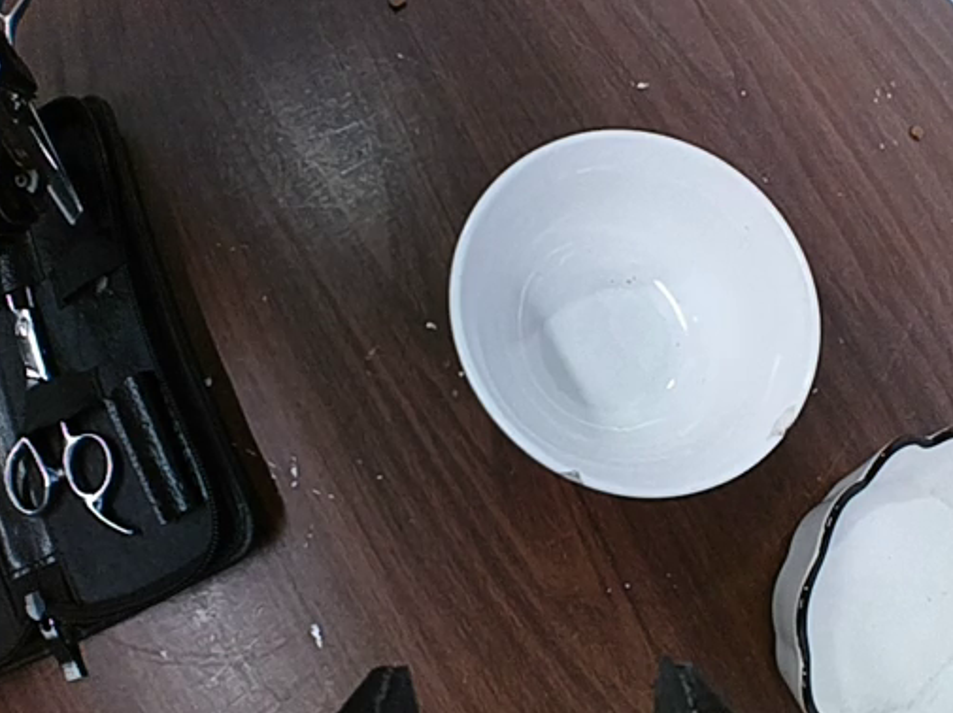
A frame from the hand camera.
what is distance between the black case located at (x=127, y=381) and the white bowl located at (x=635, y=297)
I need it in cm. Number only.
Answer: 19.5
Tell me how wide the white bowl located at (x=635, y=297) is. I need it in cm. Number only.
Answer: 11.5
